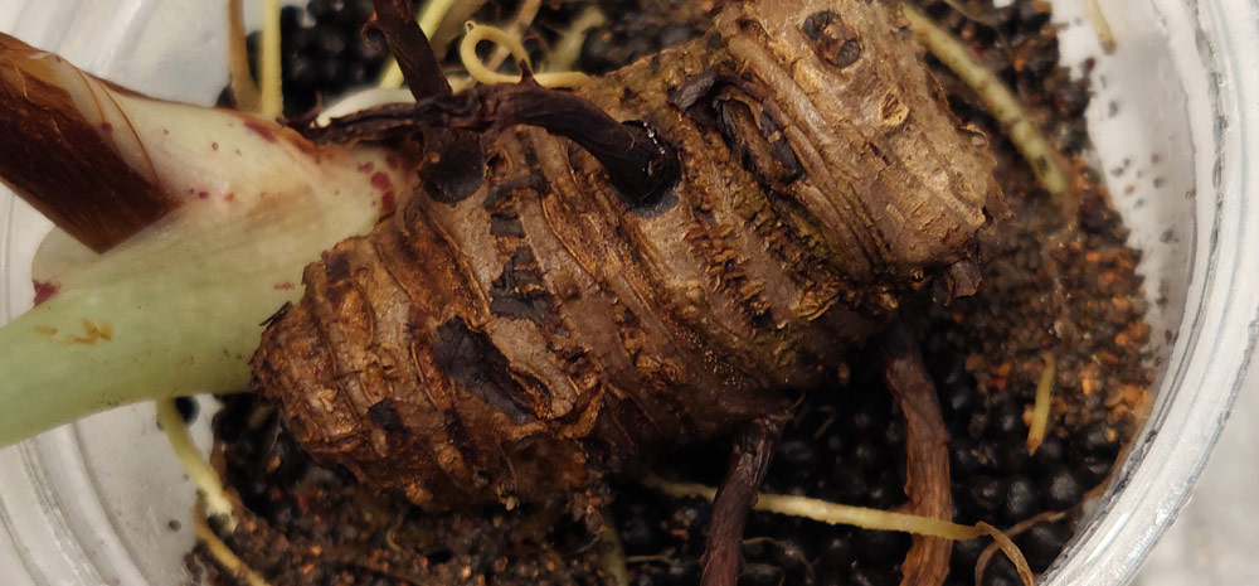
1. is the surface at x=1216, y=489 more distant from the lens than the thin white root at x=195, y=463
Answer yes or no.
yes
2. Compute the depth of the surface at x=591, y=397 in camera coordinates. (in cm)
Estimated at 10.9 cm.
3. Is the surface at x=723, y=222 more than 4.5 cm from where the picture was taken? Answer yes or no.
yes
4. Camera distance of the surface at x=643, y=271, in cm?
It's roughly 10.6 cm from the lens.
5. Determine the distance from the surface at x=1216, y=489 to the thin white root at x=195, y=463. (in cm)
Just about 11.5 cm.
